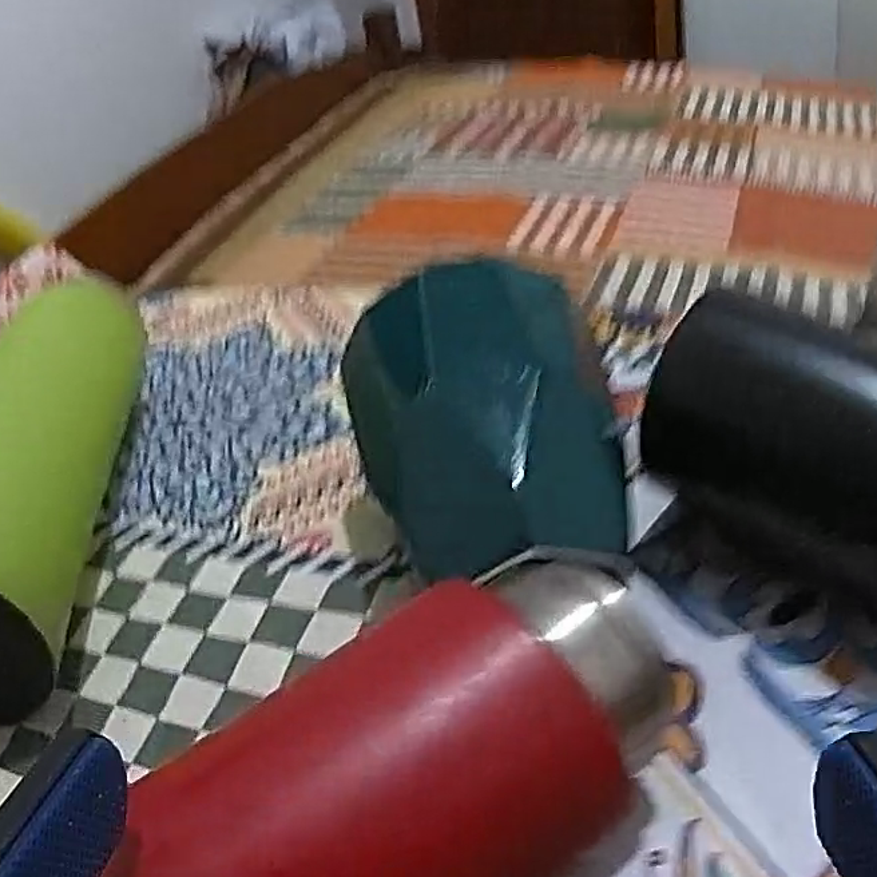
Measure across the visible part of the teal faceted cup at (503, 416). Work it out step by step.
True size ≈ 6.3 cm
Opposite edges: (355, 436), (609, 402)
Apparent size = √((609 − 355)² + (436 − 402)²) = 256 px
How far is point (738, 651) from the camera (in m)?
0.20
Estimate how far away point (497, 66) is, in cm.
124.1
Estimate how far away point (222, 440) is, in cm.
29.4
